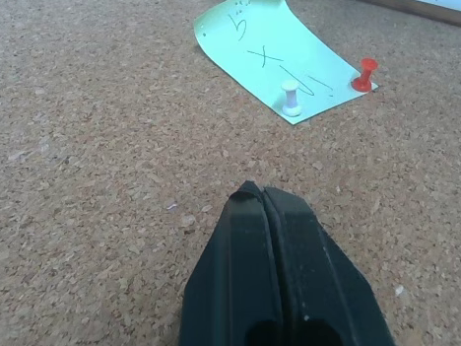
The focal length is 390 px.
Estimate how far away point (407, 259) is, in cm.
10.4
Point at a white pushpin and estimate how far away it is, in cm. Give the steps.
Pixel: (292, 108)
Edges: (291, 80), (291, 116)
Size in the image = 116 - 80 = 36 px
Physical size: about 1.4 cm
Depth = focal length * physical size / size in the image = 390 * 1.4 / 36 = 15.2 cm
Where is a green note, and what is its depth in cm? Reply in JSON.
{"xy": [252, 35], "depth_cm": 18.3}
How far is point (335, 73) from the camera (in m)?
0.171
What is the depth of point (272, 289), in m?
0.063
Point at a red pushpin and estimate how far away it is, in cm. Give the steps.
Pixel: (362, 84)
Edges: (360, 90), (369, 58)
Size in the image = sqrt((369 - 360)^2 + (90 - 58)^2) = 33 px
Physical size: about 1.3 cm
Depth = focal length * physical size / size in the image = 390 * 1.3 / 33 = 15.4 cm
